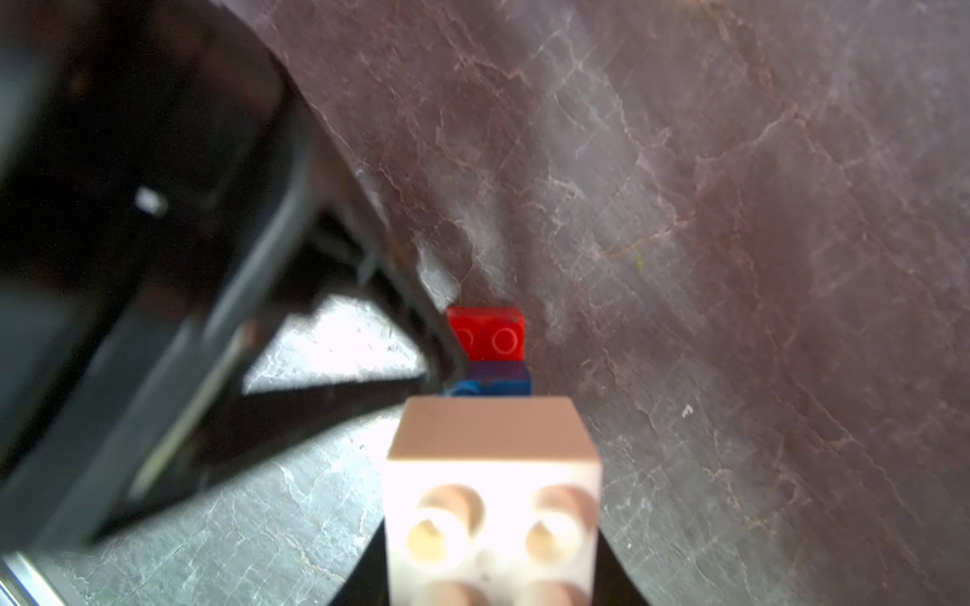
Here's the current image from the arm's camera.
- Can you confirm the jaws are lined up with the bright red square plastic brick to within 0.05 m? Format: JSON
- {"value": true}
